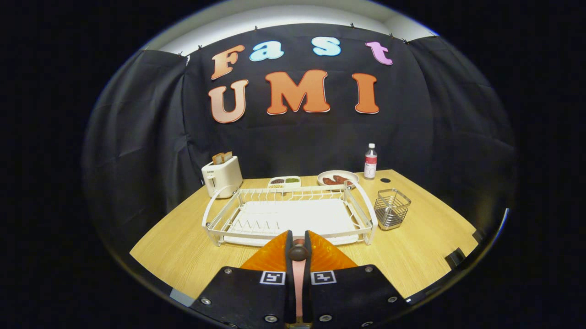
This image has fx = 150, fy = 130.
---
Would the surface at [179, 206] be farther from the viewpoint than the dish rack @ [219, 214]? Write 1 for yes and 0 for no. 1
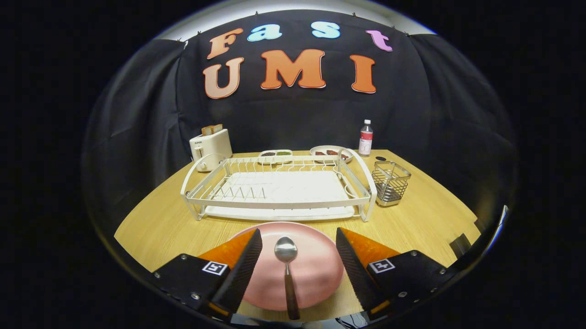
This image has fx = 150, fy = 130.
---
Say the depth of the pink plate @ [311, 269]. Around 172 mm.
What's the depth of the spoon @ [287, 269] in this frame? Looks like 172 mm.
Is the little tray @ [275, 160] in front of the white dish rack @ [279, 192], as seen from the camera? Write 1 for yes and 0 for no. 0
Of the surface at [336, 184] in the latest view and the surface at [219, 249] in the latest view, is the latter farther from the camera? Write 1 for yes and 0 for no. 0
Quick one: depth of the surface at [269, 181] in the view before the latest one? Close to 738 mm.
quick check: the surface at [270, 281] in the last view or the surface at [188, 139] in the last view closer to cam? the surface at [270, 281] in the last view
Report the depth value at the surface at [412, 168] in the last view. Looks like 499 mm.
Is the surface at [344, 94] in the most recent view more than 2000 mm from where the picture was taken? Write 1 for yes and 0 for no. 0
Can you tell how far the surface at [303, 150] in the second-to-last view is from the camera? The camera is 814 mm from the surface at [303, 150] in the second-to-last view.
